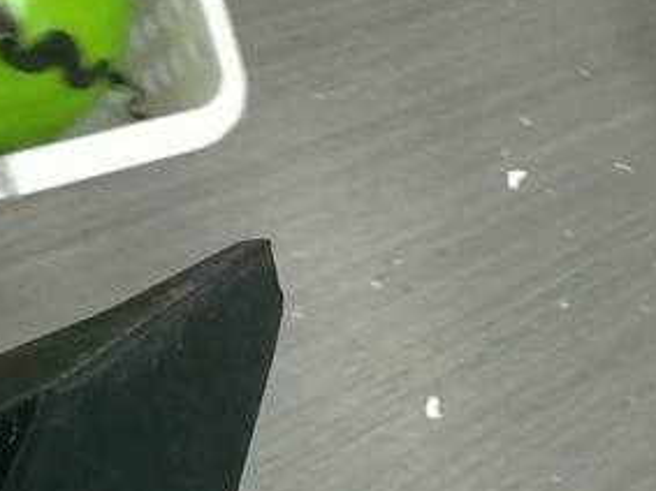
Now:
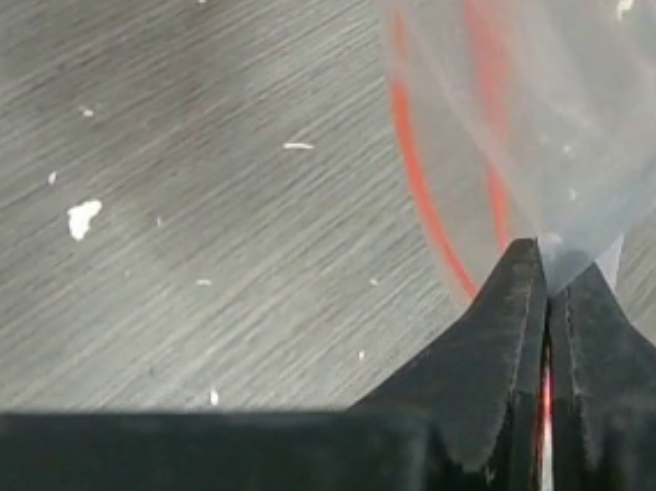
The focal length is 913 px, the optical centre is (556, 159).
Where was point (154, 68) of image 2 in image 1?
[556, 105]
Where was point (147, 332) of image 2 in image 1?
[536, 253]
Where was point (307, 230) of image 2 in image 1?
[622, 219]
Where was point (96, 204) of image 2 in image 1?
[521, 173]
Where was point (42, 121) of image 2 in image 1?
[504, 121]
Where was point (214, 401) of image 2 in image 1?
[563, 307]
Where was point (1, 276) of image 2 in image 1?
[476, 199]
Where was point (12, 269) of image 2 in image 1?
[481, 197]
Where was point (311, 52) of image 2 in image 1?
[634, 113]
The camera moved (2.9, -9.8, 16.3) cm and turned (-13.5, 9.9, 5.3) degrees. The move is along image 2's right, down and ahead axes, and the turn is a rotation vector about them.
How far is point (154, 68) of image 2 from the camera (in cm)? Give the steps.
Match in image 1: (556, 105)
Lens distortion: small
With the camera's turn undone = (556, 105) rotated by (13.5, -9.9, -5.3) degrees = (377, -113)
Disparity in x = 377 − 154 = 223 px
Pixels from centre = 377 − 556 = -179 px
Depth = (focal length × move right − pixels from centre × move ahead) ÷ disparity = (913 × 2.9 − (-179) × 16.3) ÷ 223 = (2647.7 − (-2917.7)) ÷ 223 = 5565.4 ÷ 223 = 25.0 cm
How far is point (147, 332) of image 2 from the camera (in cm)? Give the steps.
Match in image 1: (536, 253)
Lens distortion: small
With the camera's turn undone = (536, 253) rotated by (13.5, -9.9, -5.3) degrees = (374, 45)
Disparity in y = 45 − 332 = -287 px
Pixels from centre = 45 − 159 = -114 px
Depth = (focal length × move down − pixels from centre × move ahead) ÷ disparity = (913 × (-9.8) − (-114) × 16.3) ÷ (-287) = (-8947.4 − (-1858.2)) ÷ (-287) = -7089.2 ÷ (-287) = 24.7 cm
